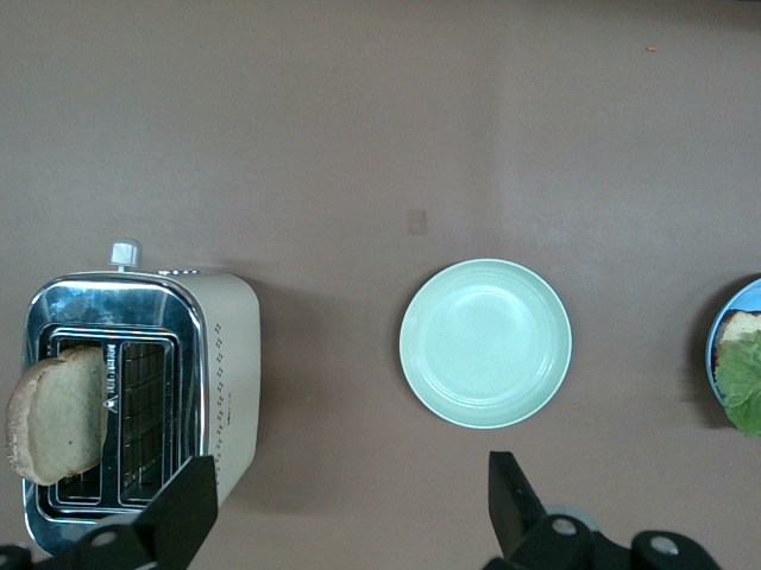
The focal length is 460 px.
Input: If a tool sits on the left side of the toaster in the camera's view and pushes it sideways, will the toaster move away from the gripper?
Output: no
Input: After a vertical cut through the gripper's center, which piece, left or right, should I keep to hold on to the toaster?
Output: left
